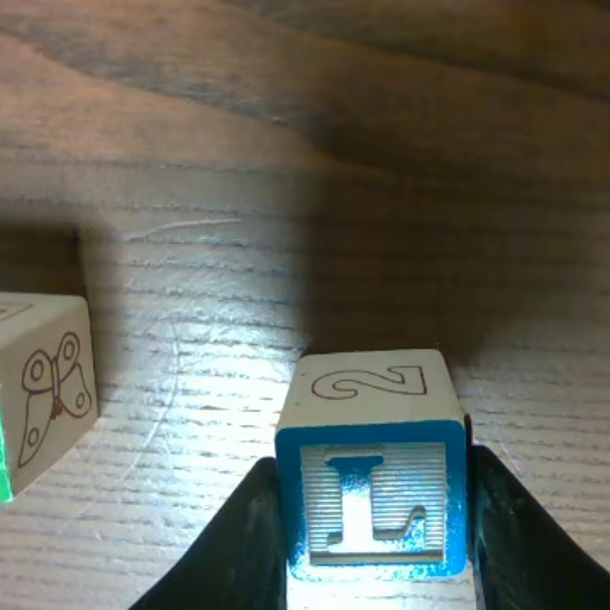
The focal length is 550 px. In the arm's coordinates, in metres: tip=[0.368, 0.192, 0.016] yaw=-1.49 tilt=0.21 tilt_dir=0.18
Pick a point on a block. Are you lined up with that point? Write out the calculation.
Block: pixel (370, 441)
Where the gripper would land: (360, 504)
Gap right in the image ≈ 0.001 m
Gap up in the image ≈ 0.014 m
Image right, in the arm's axes = (cos(yaw), sin(yaw)) = (cos(-1.49), sin(-1.49)) = (0.081, -0.997)
Image up, in the arm's axes = (-sin(yaw), cos(yaw)) = (0.997, 0.081)
Move = gap right × image right + gap up × image up = 0.001 × (0.081, -0.997) + 0.014 × (0.997, 0.081) = (0.014, 0.000) m
New position = tip + move = (0.368, 0.192) + (0.014, 0.000) = (0.382, 0.192) m
Length of the move = √(0.014² + 0.000²) = 0.014 m
Lined up (within 0.02 m)? 0.014 < 0.02, so yes
